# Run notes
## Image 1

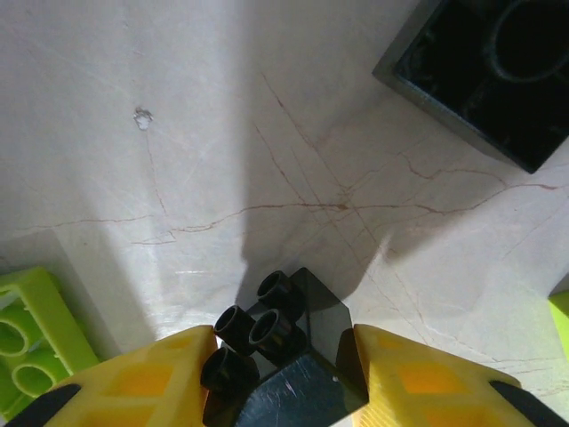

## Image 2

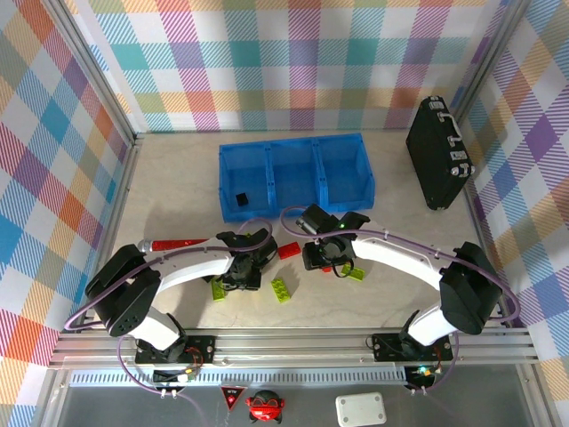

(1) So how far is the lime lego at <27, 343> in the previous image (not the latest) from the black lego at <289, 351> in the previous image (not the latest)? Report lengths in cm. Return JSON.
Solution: {"estimate_cm": 7.5}
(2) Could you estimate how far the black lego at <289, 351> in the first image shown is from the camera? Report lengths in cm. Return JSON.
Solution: {"estimate_cm": 7.6}
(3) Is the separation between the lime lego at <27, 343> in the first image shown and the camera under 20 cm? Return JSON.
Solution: {"estimate": true}
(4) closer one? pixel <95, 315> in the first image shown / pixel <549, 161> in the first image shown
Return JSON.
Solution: {"estimate": "pixel <549, 161> in the first image shown"}
